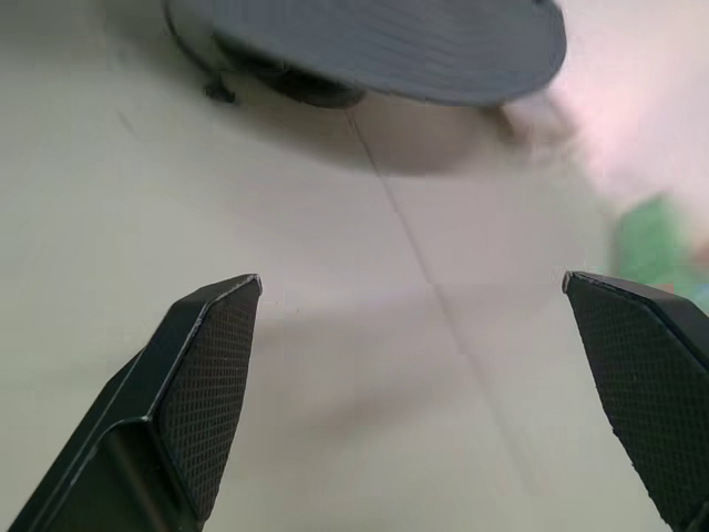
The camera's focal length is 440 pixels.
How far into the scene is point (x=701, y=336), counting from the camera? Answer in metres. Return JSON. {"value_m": 0.065}
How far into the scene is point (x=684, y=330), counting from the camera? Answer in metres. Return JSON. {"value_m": 0.066}
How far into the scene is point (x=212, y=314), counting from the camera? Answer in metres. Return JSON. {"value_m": 0.074}
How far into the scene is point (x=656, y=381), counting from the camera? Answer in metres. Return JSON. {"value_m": 0.069}
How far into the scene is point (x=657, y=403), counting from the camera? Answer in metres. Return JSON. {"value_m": 0.069}
